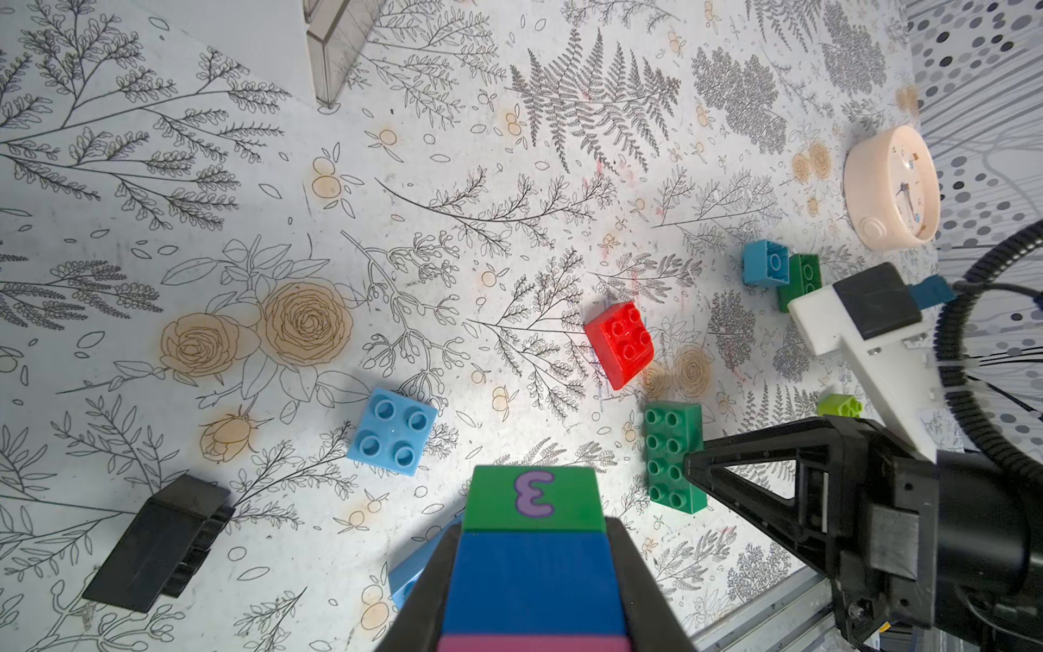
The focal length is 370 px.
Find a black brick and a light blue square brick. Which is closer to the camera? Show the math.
Black brick: pixel (164, 541), depth ≈ 12.8 cm
Light blue square brick: pixel (392, 433), depth ≈ 17.3 cm
Depths: 12.8 < 17.3
Closer to the camera: black brick
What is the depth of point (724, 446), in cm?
22.0
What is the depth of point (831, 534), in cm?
17.7
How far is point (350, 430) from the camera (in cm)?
18.4
